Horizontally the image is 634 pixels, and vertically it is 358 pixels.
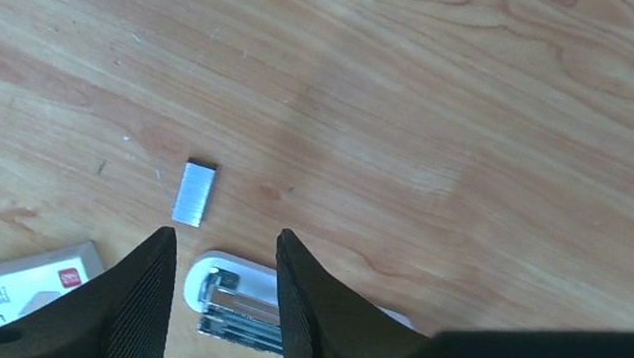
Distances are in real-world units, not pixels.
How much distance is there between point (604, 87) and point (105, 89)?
194mm

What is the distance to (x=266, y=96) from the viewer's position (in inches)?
8.18

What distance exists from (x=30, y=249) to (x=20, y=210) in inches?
0.76

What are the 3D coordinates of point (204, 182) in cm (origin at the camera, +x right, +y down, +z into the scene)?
(-4.6, 0.1, 21.4)

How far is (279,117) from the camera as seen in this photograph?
0.694ft

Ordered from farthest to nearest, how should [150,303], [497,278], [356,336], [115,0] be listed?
[497,278] → [115,0] → [150,303] → [356,336]

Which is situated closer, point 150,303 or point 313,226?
point 150,303

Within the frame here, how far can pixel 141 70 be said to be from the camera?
0.654ft

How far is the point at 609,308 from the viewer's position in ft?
0.844

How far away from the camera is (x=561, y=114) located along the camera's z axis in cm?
22.1

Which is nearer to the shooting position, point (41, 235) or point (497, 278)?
point (41, 235)

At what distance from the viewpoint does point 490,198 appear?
0.232 meters

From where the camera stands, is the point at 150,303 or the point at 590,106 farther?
the point at 590,106

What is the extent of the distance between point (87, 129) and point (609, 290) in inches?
9.33

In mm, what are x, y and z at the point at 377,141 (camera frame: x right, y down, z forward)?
(23, -15, 219)

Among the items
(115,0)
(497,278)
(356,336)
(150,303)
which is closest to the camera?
(356,336)

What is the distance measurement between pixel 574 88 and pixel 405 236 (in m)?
0.087

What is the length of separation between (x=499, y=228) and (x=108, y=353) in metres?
0.196

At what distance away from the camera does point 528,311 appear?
0.835 ft

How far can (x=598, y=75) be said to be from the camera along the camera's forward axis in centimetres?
21.7

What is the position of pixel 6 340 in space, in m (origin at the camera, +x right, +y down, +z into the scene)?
(-0.041, 0.022, 0.066)

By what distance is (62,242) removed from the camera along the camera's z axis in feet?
0.732
